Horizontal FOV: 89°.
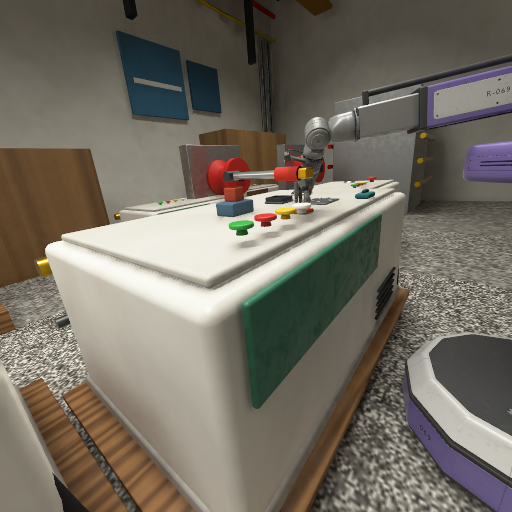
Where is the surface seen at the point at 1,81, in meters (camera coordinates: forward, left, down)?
(3.004, 2.966, -2.033)

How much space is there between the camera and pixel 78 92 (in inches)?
141.18

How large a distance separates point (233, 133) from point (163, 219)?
401.1cm

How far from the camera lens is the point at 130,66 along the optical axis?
3983 millimetres

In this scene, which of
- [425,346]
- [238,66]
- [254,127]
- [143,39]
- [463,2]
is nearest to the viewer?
[425,346]

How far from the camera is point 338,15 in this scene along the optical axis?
5501 millimetres

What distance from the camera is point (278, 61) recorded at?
658.0cm

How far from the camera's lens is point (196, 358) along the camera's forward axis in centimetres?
41.7

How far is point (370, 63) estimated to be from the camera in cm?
540.6

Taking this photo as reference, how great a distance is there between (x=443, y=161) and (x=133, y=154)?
584.6cm

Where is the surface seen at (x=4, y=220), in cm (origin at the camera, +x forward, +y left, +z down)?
(254.3, 248.1, -35.0)

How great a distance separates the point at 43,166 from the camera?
2.715 m

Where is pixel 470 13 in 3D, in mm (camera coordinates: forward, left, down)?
(4348, -3618, -4090)

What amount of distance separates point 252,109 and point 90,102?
3.760 meters

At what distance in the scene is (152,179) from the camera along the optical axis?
460.2cm

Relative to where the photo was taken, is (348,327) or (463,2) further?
(463,2)

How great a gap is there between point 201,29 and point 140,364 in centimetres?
636.1

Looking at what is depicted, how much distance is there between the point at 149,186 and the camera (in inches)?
180.21

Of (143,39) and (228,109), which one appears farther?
(228,109)

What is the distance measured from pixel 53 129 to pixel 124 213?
6.247ft

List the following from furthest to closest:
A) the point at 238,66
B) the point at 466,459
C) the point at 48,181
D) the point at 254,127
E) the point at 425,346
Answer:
the point at 254,127, the point at 238,66, the point at 48,181, the point at 425,346, the point at 466,459

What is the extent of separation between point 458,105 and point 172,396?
91.4 centimetres

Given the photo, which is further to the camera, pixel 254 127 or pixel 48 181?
pixel 254 127
